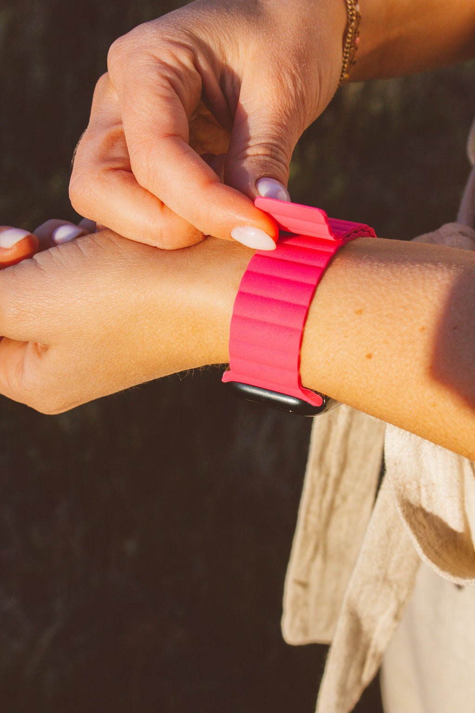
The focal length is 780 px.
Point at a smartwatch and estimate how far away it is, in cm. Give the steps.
Location: (282, 307)
Edges: (259, 403), (307, 206)
Span in the image = √((307 − 259)² + (403 − 206)²) = 203 px
Actual span ≈ 7.0 cm
Distance = focal length × actual span ÷ span in the image = 780 × 7.0 ÷ 203 = 26.9 cm
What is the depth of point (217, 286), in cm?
29.5
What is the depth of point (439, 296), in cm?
25.9
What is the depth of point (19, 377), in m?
0.36
